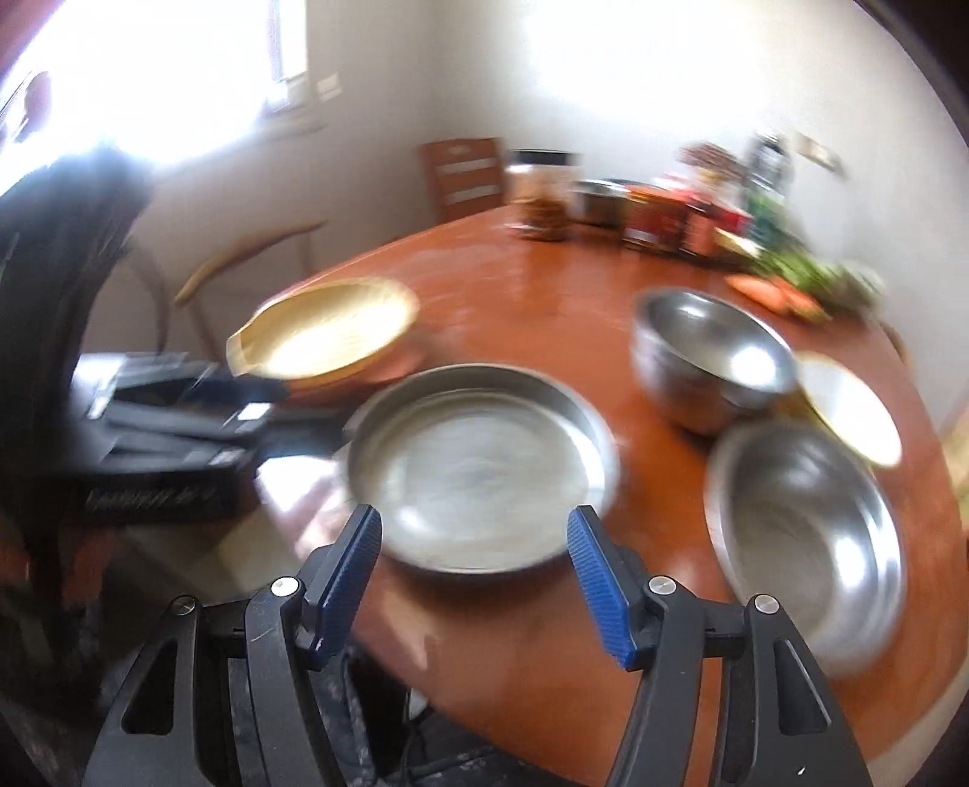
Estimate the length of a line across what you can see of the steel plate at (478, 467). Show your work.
Physical size ≈ 13.4 cm
Edges: (341, 469), (618, 469)
Size in the image = 618 − 341 = 277 px
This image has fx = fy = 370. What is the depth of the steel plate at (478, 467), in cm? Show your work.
Distance = focal length × physical size / size in the image = 370 × 13.4 / 277 = 17.9 cm
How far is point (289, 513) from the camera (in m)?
0.184
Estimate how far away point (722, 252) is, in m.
0.477
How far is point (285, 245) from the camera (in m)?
0.925
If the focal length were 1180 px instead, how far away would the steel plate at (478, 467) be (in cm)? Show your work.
Distance = focal length × physical size / size in the image = 1180 × 13.4 / 277 = 57.1 cm
